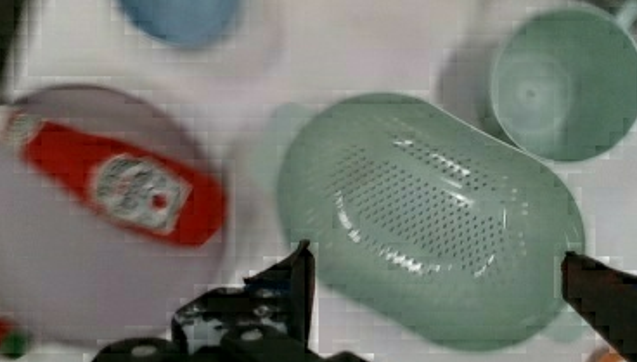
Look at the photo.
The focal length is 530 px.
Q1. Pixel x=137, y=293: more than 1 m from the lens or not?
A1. nope

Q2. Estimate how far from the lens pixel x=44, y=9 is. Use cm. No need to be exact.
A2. Estimated at 48 cm.

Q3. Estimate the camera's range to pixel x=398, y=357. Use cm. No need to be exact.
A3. Approximately 47 cm.

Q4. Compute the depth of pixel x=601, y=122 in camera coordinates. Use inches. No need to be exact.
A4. Looks like 17 in.

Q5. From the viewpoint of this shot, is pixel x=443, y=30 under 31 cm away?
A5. nope

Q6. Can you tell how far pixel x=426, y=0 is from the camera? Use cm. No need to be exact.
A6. I'd say 47 cm.

